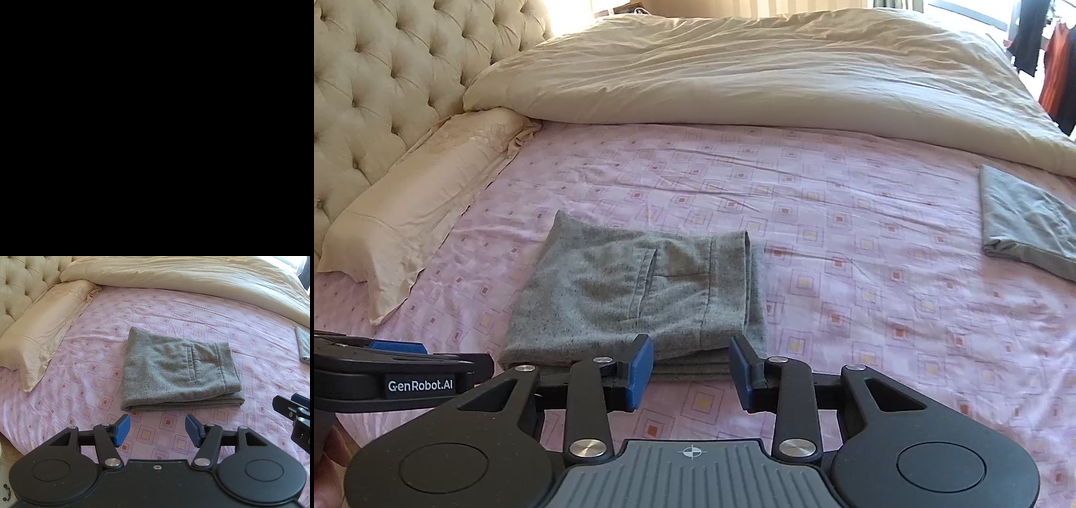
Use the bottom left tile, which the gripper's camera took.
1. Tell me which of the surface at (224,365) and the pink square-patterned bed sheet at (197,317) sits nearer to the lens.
the surface at (224,365)
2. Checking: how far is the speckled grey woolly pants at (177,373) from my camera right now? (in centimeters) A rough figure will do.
around 33 cm
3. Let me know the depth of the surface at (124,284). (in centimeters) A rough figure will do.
around 64 cm
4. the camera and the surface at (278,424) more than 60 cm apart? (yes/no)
no
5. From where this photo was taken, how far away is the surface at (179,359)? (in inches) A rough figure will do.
around 14 in
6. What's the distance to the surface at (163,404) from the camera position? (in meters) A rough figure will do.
around 0.32 m
